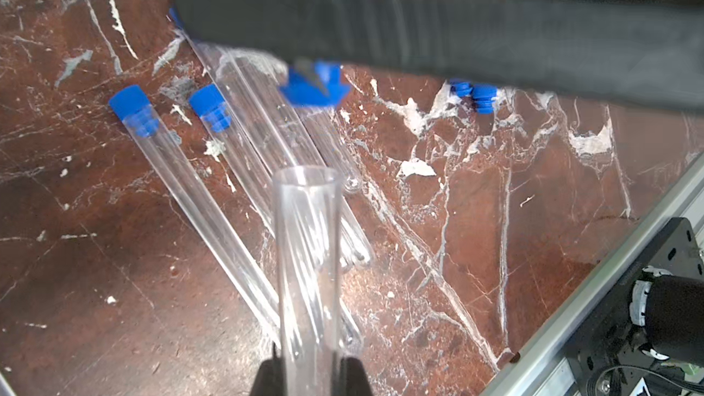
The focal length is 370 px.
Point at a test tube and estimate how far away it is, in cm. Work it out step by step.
Location: (132, 106)
Edge pixels: (121, 90), (278, 319)
Size in the image = √((278 - 121)² + (319 - 90)²) = 278 px
Real size ≈ 13.3 cm
Distance from the camera = focal length × real size / size in the image = 370 × 13.3 / 278 = 17.7 cm
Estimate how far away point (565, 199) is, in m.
0.302
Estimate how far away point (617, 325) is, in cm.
30.0
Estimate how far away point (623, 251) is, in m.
0.324
